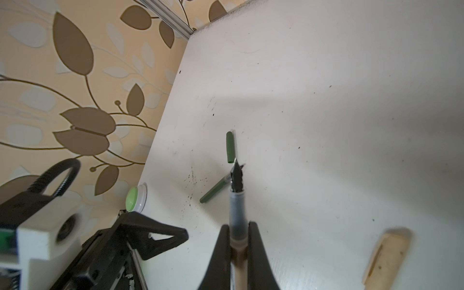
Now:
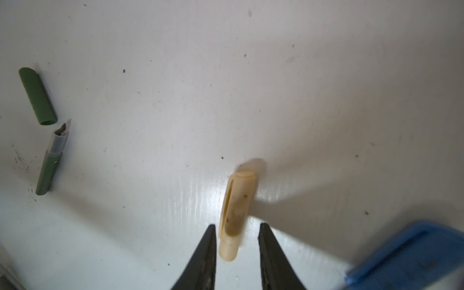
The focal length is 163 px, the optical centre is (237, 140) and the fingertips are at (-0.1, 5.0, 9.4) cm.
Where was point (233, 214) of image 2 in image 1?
[388, 263]
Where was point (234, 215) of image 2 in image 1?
[389, 264]
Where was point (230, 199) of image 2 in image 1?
[383, 252]
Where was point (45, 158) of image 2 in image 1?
[219, 182]
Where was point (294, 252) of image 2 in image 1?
out of view
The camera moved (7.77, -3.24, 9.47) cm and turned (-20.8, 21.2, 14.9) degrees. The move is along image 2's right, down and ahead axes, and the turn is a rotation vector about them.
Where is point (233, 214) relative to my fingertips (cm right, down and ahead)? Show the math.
In image 1: (388, 263)
Lens distortion: small
Without the rotation = (388, 263) rotated by (20.8, -21.2, -14.9) degrees = (302, 151)
Parallax in x = 302 − 233 = 69 px
Pixels from centre = 302 − 237 = 65 px
Depth = (focal length × move right − pixels from centre × move ahead) / parallax = (163 × 7.77 − 65 × 9.47) / 69 = (1266.51 − 615.55) / 69 = 650.96 / 69 = 9.4 cm
Right of the camera ≈ -0.2 cm
Down from the camera ≈ 4.0 cm
From the fingertips = (right, down, depth) − fingertips = (-0.2, 4.0, 9.4) − (-0.1, 5.0, 9.4) = (-0.1, -1.0, 0.0) cm
Between the fingers? maybe
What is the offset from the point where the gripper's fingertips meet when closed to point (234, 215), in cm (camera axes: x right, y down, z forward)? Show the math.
In image 1: (389, 264)
Lens distortion: small
Without the rotation = (389, 264) rotated by (20.8, -21.2, -14.9) degrees = (302, 151)
Parallax in x = 302 − 234 = 68 px
Pixels from centre = 302 − 237 = 65 px
Depth = (focal length × move right − pixels from centre × move ahead) / parallax = (163 × 7.77 − 65 × 9.47) / 68 = (1266.51 − 615.55) / 68 = 650.96 / 68 = 9.6 cm
Right of the camera ≈ -0.2 cm
Down from the camera ≈ 4.1 cm
From the fingertips = (right, down, depth) − fingertips = (-0.2, 4.1, 9.6) − (-0.1, 5.0, 9.4) = (-0.1, -0.9, 0.2) cm
Between the fingers? maybe
